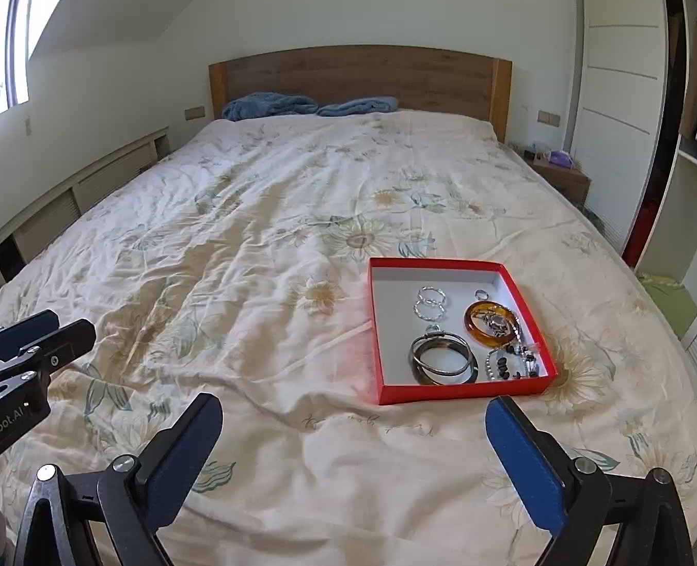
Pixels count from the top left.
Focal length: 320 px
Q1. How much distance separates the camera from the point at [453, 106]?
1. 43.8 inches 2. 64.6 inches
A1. 2

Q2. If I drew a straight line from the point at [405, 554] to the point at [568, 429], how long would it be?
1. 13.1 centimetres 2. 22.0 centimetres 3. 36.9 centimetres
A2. 2

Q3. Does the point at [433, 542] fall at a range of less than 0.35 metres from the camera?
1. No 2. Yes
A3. 2

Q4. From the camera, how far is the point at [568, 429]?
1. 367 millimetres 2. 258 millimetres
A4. 2

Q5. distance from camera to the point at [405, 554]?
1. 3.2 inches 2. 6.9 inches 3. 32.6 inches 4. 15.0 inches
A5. 2

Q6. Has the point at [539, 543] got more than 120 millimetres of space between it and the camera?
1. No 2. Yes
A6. 2

